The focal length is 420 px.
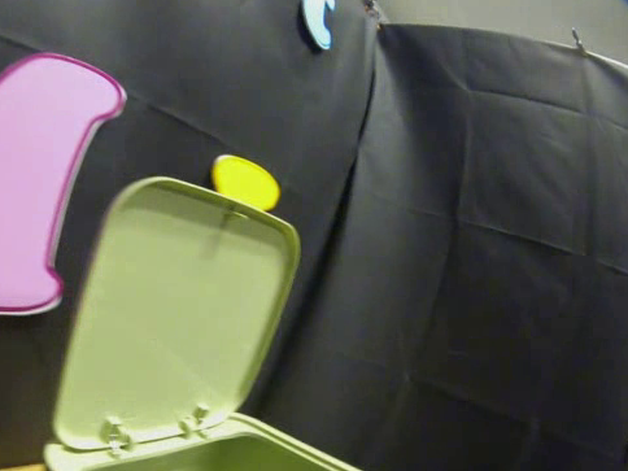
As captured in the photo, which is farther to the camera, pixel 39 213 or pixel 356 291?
pixel 356 291

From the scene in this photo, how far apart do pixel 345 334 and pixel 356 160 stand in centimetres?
43.2

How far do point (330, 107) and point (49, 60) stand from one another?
0.590 meters

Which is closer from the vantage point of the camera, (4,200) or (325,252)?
(4,200)

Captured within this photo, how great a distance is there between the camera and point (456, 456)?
0.776m

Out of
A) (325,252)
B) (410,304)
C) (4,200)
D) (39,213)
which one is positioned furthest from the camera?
(325,252)

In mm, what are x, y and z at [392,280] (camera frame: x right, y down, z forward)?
(157, 92, 811)

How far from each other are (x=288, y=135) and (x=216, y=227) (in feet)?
1.561

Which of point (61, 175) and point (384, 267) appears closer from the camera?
point (61, 175)

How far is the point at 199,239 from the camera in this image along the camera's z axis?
275 mm

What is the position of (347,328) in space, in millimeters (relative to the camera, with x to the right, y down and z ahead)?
(71, 202, 811)

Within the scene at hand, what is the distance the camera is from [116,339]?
0.224 m

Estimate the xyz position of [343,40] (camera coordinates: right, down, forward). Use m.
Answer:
(0.117, -0.503, 0.875)

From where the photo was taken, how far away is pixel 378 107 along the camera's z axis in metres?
0.991

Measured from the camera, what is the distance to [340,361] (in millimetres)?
789

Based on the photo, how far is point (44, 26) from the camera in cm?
32.5

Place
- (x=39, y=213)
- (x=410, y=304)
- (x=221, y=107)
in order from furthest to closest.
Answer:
(x=410, y=304) > (x=221, y=107) > (x=39, y=213)

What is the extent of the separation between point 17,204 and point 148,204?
0.210m

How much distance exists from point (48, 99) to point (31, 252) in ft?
0.616

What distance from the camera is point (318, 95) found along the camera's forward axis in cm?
79.6

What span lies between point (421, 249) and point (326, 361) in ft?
1.024

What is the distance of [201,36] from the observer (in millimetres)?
517

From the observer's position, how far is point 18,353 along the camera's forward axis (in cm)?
35.7
